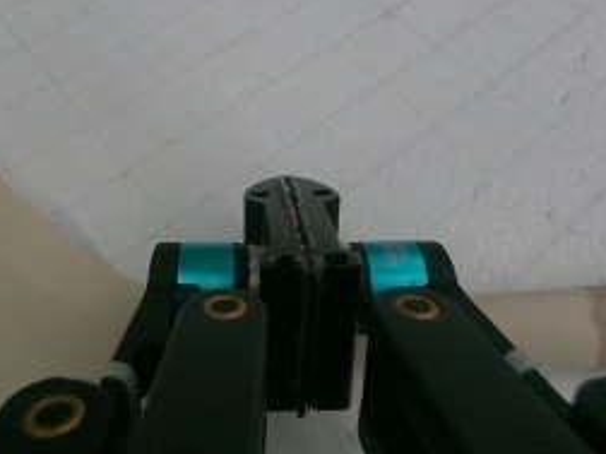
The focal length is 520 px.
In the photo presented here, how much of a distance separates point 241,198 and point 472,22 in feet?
0.310

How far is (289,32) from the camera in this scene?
156 millimetres

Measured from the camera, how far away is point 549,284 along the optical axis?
0.404ft

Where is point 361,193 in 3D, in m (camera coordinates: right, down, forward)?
(0.014, -0.008, 0.130)

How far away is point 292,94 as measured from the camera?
0.144 metres

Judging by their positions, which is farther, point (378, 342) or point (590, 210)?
point (590, 210)

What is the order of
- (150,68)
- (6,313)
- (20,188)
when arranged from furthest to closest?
(150,68)
(20,188)
(6,313)

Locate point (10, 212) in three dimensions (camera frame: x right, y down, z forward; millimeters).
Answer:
(-58, -3, 97)

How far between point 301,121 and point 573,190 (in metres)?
0.069

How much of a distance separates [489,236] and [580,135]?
0.043 metres

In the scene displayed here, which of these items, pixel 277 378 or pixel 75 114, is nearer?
pixel 277 378

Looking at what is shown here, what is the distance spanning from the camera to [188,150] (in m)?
0.132

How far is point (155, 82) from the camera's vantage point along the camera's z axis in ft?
0.466

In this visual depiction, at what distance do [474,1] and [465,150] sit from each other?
61 mm

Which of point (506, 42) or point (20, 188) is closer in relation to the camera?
point (20, 188)

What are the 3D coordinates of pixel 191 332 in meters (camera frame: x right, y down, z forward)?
(-0.013, 0.013, 0.062)

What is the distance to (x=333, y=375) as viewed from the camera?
79 mm

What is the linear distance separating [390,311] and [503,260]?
6.5 centimetres

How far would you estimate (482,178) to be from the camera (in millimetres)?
136

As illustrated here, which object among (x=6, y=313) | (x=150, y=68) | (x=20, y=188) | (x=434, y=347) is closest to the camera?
(x=434, y=347)

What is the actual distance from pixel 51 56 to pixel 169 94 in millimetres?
39

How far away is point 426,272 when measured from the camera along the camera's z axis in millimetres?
78

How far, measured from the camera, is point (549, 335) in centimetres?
9.7
